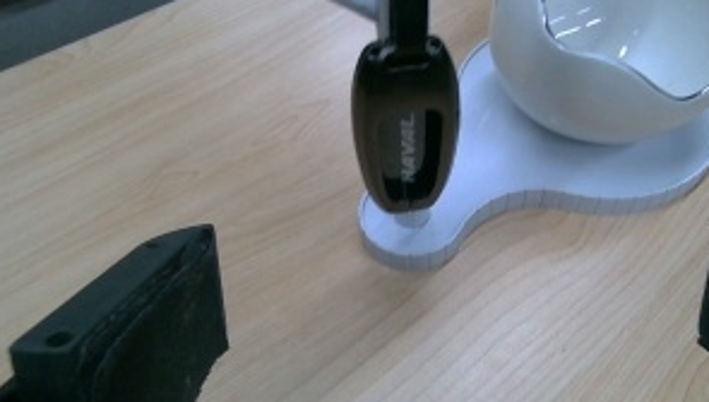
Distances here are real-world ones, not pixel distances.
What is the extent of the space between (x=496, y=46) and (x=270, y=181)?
0.15 meters

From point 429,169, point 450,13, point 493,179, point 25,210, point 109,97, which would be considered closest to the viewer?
point 429,169

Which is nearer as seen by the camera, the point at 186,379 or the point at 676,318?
the point at 186,379

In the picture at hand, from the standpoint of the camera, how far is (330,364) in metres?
0.25

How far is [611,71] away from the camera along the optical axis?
0.23 metres

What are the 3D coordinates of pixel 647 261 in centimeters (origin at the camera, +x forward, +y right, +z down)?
(26.3, 15.6, 3.2)

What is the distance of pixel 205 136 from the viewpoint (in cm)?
35.0

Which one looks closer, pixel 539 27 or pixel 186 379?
pixel 186 379

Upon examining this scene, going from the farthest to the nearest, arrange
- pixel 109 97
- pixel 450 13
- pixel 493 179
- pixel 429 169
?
pixel 450 13 > pixel 109 97 > pixel 493 179 > pixel 429 169

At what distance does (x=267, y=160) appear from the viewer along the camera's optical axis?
33.2 centimetres

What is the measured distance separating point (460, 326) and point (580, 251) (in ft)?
0.26

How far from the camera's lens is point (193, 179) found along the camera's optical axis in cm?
32.8

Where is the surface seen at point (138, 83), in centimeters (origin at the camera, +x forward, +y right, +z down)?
(39.0, -15.3, -8.4)

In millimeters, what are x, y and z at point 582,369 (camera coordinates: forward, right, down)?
(232, 107, 79)

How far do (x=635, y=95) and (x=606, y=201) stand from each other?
0.07 m

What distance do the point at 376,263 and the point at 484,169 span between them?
8.3 cm

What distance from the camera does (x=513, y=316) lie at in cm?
25.2

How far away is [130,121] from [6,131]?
0.271ft

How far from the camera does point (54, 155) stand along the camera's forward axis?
35.1 cm

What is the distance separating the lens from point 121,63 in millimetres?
405

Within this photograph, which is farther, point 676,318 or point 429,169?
point 676,318

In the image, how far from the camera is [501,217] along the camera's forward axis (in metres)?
0.29

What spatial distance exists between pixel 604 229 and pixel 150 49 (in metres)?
0.35
